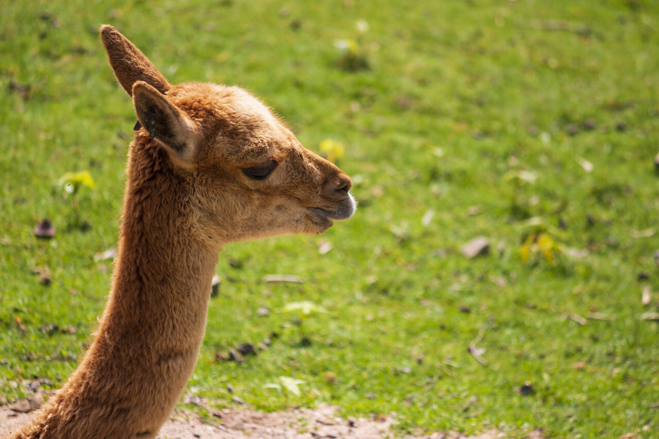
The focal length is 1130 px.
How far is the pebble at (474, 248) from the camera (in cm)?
1141.4
